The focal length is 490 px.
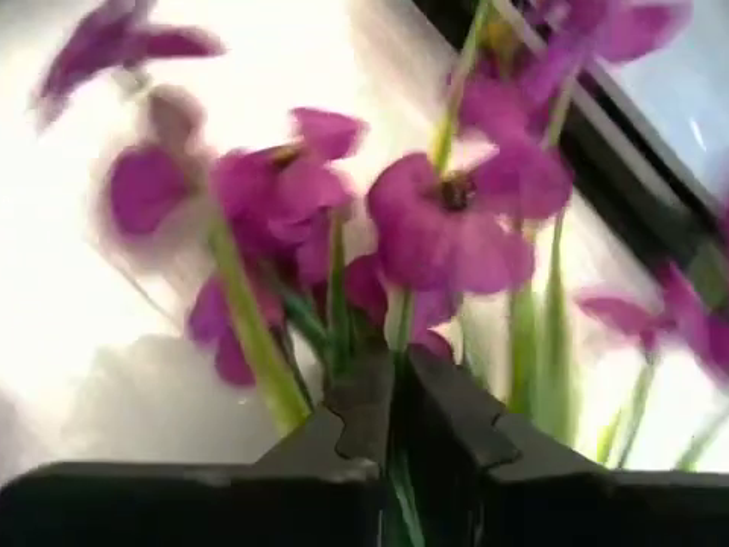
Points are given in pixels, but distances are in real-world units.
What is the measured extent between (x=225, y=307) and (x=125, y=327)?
1.9cm

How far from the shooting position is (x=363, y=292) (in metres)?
0.10

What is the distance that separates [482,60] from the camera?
0.14m

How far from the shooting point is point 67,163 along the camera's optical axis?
0.09 m

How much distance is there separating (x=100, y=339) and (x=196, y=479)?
2.61 inches

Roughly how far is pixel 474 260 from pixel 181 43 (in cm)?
8.0

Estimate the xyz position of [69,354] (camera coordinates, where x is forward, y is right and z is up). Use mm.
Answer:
(86, -54, -15)

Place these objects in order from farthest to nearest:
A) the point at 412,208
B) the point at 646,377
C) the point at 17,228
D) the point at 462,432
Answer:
the point at 646,377 → the point at 412,208 → the point at 17,228 → the point at 462,432

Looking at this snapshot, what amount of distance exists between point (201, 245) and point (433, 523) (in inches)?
2.62

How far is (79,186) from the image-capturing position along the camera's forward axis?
9.3cm

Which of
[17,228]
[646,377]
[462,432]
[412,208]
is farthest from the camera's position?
[646,377]

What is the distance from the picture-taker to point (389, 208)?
0.359ft

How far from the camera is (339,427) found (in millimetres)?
67

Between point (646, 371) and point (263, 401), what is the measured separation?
10.1 cm

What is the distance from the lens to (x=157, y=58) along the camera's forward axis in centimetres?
10.4

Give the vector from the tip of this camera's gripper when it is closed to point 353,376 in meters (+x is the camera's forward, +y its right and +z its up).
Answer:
(-0.024, -0.005, 0.002)

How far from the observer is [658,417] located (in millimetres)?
132

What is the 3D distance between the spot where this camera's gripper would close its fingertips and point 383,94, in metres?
0.07

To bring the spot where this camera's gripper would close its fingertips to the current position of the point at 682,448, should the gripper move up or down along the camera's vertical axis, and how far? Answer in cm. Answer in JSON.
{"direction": "down", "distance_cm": 2.6}

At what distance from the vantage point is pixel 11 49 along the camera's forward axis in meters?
0.09

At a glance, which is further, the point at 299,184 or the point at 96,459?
the point at 299,184

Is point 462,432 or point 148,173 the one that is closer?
point 462,432

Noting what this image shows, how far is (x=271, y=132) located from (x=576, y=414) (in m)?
0.10

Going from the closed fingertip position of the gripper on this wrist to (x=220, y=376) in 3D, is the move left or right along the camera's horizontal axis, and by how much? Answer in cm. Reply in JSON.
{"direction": "left", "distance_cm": 3.1}

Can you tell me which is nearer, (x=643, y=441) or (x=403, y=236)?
(x=403, y=236)

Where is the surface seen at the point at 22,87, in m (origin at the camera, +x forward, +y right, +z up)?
(0.093, -0.068, 0.037)

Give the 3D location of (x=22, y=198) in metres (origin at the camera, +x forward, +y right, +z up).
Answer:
(0.089, -0.065, 0.014)
